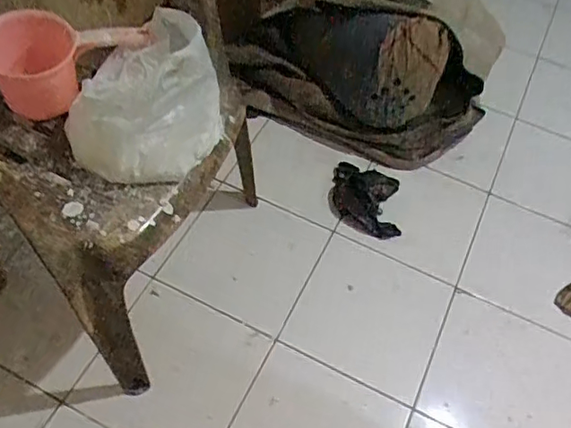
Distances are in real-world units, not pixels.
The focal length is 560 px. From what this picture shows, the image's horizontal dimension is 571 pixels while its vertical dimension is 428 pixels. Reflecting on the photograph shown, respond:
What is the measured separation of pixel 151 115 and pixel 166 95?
0.134 feet

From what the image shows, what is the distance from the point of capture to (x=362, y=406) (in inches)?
44.35

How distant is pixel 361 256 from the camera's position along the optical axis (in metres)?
1.318

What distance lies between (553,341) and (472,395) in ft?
0.794

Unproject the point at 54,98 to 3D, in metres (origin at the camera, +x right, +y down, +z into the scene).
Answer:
(-0.387, -0.194, 0.926)

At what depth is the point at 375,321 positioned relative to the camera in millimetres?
1335

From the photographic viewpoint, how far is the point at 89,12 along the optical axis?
4.810ft

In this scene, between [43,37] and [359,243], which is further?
[359,243]

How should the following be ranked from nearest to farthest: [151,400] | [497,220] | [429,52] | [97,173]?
[97,173] < [151,400] < [429,52] < [497,220]

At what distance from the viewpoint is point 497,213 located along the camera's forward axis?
1443 millimetres

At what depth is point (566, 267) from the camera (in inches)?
58.56

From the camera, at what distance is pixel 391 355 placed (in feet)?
4.444

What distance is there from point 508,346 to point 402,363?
25.5 cm

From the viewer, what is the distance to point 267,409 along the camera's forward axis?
111.0 centimetres

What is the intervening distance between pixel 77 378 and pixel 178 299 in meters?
0.252

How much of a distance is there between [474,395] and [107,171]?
33.61 inches

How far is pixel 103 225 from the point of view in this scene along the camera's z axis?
0.814 meters

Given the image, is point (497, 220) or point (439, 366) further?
point (497, 220)

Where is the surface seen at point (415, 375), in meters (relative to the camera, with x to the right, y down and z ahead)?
(0.315, 0.393, 1.367)

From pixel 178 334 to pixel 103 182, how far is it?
1.422ft

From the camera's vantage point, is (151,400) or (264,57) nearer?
(151,400)

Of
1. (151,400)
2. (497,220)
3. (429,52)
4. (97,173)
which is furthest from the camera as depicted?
(497,220)

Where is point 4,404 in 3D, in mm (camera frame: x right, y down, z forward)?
(-562, 380, 1116)
